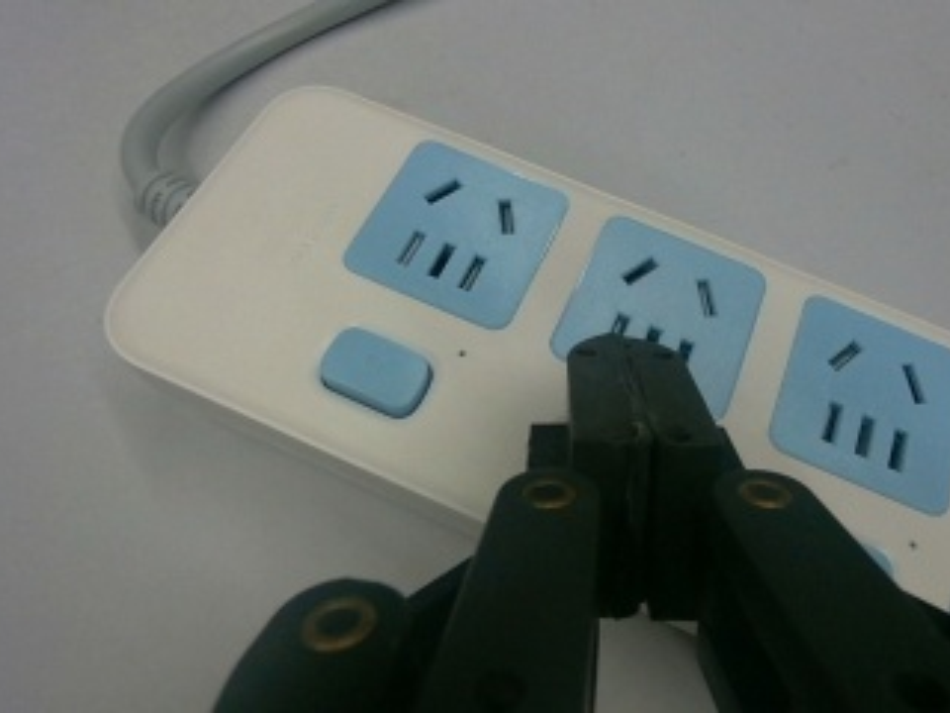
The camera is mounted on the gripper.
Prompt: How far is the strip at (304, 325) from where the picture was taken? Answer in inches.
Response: From the lens, the strip at (304, 325) is about 4.5 in away.

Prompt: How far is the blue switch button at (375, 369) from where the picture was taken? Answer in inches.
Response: From the lens, the blue switch button at (375, 369) is about 4.4 in away.

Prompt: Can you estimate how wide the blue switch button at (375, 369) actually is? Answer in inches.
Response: The blue switch button at (375, 369) measures 0.5 in across.

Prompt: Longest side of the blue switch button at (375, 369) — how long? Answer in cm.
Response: The real-world length of the blue switch button at (375, 369) comes to approximately 1.9 cm.

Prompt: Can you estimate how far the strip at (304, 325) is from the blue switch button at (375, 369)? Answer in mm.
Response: The estimated distance from the strip at (304, 325) to the blue switch button at (375, 369) is 16 mm.

